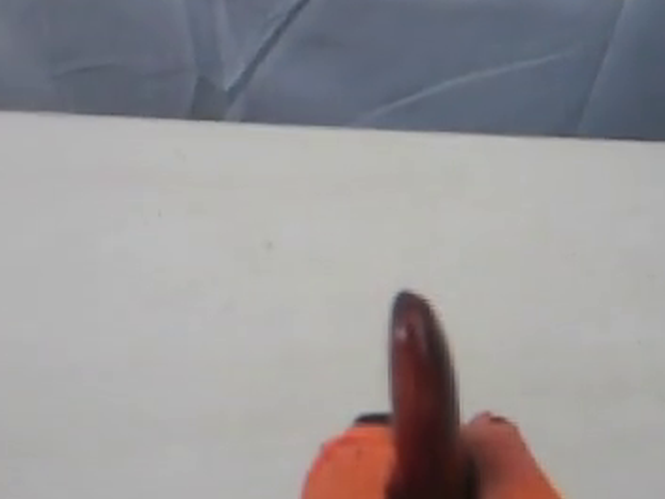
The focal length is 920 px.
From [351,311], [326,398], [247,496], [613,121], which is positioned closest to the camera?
[247,496]

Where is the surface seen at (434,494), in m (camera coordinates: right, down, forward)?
(0.010, 0.025, 0.093)

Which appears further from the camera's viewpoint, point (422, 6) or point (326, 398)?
point (422, 6)

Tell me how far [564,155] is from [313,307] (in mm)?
185

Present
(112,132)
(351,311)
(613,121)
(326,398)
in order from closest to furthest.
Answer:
(326,398)
(351,311)
(112,132)
(613,121)

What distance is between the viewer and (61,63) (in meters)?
0.57

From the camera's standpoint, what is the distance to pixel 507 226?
43.1 cm

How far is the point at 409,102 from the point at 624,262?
9.23 inches

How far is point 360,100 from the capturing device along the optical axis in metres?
0.61

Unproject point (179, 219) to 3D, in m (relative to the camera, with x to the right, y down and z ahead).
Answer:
(-0.064, -0.013, 0.401)

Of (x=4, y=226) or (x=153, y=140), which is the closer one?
(x=4, y=226)

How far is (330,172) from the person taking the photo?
441 mm

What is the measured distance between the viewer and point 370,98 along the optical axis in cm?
61.1

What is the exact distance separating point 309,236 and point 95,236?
87 mm

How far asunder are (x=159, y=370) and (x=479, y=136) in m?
0.22

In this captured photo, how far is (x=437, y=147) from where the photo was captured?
0.47m

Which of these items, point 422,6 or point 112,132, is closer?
point 112,132

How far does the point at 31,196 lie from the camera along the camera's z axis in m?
0.40

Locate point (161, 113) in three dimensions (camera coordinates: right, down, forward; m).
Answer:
(-0.107, -0.086, 0.600)

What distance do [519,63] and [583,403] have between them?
0.30m

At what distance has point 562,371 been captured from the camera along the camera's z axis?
369 millimetres

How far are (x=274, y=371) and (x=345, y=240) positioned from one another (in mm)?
82

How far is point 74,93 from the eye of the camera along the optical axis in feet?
1.92
